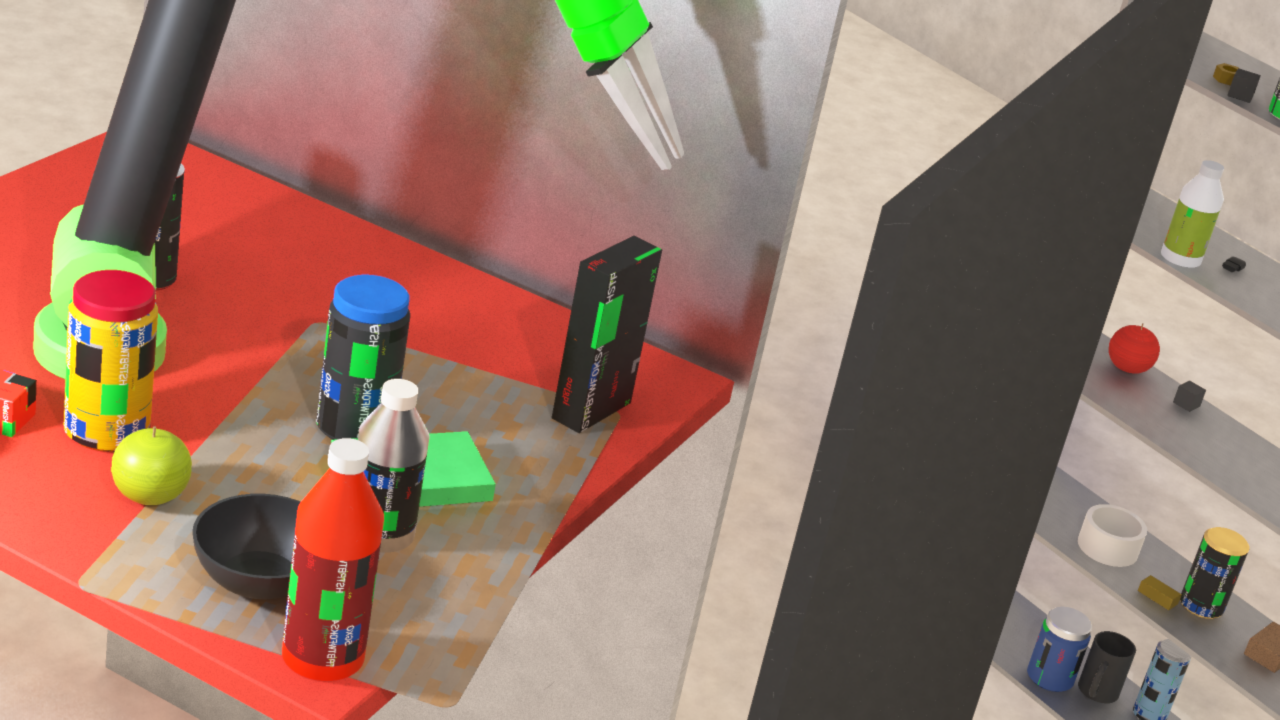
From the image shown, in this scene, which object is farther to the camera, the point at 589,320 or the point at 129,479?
the point at 589,320

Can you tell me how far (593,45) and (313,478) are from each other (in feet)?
1.57

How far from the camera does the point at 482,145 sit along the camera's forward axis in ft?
7.39

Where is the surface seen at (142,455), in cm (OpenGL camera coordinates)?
(-42.6, -8.2, -178.8)

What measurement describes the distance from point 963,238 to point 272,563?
0.73 m

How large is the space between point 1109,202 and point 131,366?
33.72 inches

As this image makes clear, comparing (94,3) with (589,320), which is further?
(94,3)

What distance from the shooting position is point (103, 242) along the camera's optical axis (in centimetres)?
191.9

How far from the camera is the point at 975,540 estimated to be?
180.5 cm

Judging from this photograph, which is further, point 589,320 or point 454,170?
point 454,170

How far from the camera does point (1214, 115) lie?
4.83 meters

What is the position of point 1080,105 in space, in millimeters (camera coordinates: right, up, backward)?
(315, 182, -1490)

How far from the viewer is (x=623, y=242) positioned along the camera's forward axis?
2016mm

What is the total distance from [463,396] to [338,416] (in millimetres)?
167

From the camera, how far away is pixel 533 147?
2.22m

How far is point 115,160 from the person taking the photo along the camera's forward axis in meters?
1.89

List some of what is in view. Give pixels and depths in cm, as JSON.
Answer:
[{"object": "bottle", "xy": [396, 461], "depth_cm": 177.7}]

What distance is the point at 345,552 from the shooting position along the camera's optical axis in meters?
1.60
